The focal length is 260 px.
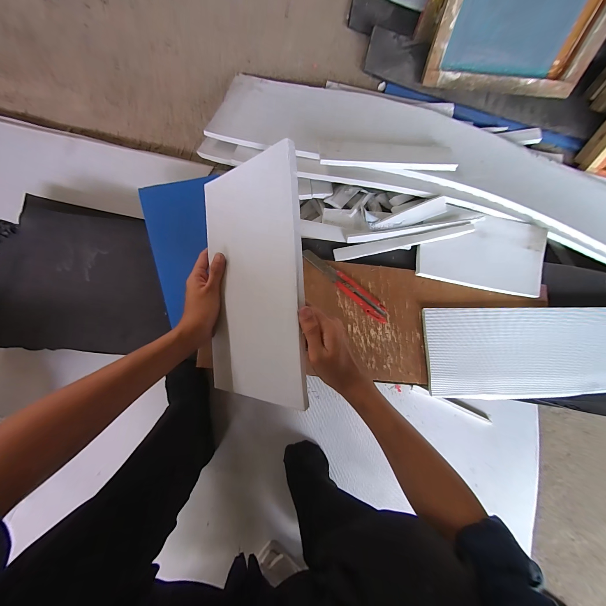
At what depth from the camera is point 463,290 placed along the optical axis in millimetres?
546

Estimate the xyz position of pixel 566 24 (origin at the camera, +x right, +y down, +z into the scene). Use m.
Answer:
(0.600, -0.634, 0.588)

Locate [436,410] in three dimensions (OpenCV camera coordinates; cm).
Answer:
(29.5, 23.6, 56.9)

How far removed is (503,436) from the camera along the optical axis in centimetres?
56.9

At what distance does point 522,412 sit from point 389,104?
762 millimetres

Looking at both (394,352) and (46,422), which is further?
(394,352)

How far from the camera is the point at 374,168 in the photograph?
52.7 centimetres

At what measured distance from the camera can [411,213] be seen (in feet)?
1.731

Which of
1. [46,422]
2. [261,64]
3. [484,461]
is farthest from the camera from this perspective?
[261,64]

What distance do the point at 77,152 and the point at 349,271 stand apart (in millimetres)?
628

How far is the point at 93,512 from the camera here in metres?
0.337

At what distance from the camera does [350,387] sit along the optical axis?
0.284 metres

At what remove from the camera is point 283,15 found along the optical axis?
27.10 inches

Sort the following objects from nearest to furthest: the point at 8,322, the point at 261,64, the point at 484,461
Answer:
the point at 8,322
the point at 484,461
the point at 261,64

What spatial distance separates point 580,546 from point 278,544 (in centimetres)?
72.8

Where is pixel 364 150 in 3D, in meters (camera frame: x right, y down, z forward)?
(0.128, -0.319, 0.540)

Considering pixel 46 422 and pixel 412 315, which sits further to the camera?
pixel 412 315

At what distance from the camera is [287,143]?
0.268m

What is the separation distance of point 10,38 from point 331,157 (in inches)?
32.79

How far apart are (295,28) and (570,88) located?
2.310 ft

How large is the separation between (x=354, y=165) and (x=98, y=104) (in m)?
0.622

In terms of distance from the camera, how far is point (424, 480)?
0.933ft

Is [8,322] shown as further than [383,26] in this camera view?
No
